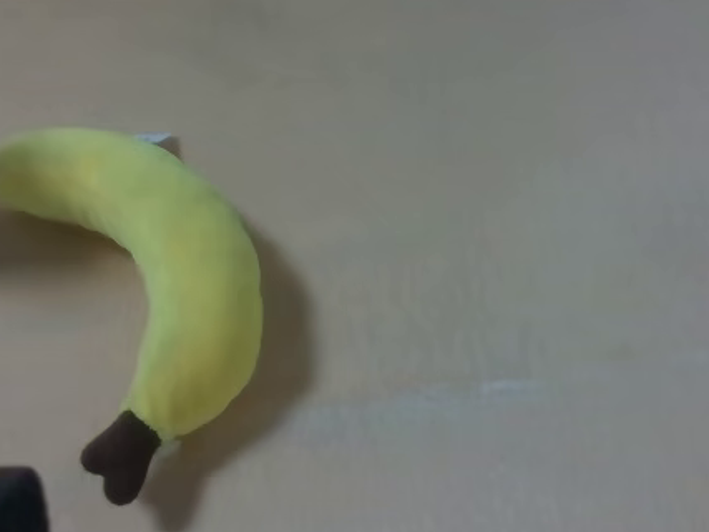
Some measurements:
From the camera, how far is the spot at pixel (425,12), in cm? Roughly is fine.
57 cm or so.
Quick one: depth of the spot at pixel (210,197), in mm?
Roughly 429 mm from the viewpoint.
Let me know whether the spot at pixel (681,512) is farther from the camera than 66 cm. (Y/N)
N
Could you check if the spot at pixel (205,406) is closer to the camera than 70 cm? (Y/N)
Y
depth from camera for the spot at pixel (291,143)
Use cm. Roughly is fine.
It's 51 cm away.
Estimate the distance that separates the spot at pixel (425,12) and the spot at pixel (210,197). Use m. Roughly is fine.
About 0.21 m.
